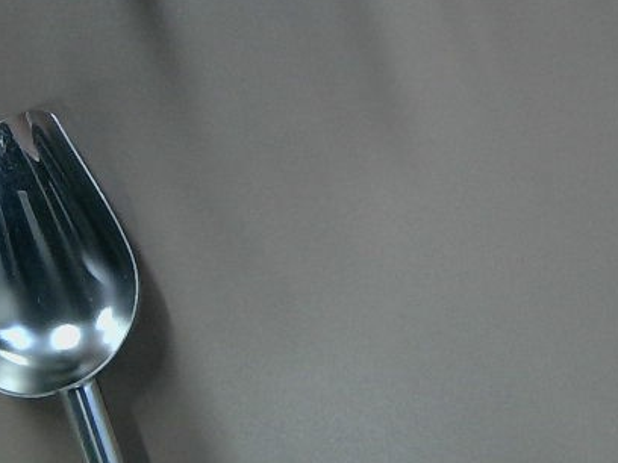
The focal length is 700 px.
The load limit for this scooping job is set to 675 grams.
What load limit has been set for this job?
The load limit is set to 675 grams.
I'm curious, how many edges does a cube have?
A cube has 12 edges.
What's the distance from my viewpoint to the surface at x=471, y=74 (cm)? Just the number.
38.0
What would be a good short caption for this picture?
Shiny scoop on a plain surface
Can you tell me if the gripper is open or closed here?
Can't tell; no gripper visible
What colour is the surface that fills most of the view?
The surface is a dull grey.
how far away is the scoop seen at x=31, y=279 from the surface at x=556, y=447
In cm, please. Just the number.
29.2
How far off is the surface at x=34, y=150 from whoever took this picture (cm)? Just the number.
35.5
